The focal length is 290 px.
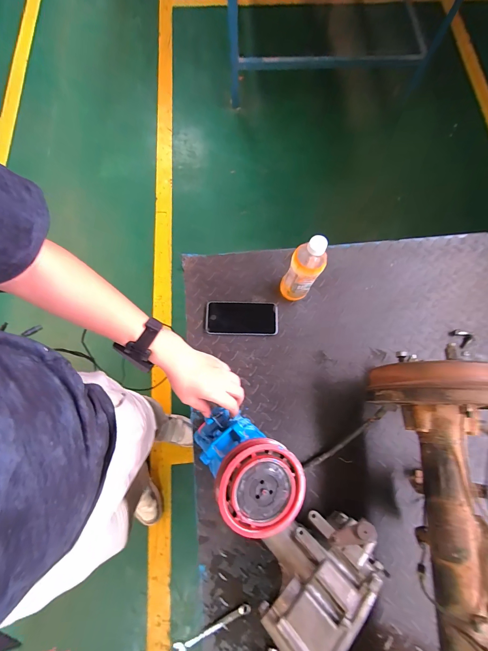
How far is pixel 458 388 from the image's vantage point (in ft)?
1.420

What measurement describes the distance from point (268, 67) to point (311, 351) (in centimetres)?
181.9

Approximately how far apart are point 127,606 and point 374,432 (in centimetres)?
126.9

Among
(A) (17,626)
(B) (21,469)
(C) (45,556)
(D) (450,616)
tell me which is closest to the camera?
(B) (21,469)

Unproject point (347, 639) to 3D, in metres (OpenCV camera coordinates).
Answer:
(0.145, 0.441, 0.411)

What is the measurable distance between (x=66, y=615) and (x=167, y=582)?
39.9 cm

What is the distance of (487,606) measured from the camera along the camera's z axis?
424 millimetres

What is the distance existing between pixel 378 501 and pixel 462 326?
45.8 cm

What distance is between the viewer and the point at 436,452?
495 millimetres

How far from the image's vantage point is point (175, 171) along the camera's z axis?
5.819 feet

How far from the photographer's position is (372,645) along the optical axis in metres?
0.552

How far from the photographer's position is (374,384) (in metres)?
0.530

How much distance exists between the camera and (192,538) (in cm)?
115.9

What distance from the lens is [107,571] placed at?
122.8cm

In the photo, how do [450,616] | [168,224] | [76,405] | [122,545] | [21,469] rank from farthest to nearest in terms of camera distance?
[168,224]
[122,545]
[450,616]
[76,405]
[21,469]

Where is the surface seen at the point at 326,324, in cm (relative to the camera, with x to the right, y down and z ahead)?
(19.7, -0.1, 70.2)

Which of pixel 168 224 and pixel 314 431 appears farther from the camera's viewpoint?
pixel 168 224

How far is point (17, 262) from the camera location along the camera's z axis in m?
0.293

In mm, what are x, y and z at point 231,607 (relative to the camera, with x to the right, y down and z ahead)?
(-22, 526, 546)

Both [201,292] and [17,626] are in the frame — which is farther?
[17,626]

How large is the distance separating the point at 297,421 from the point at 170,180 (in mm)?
1623

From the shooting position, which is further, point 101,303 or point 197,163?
point 197,163

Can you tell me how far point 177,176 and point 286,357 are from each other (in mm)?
1573
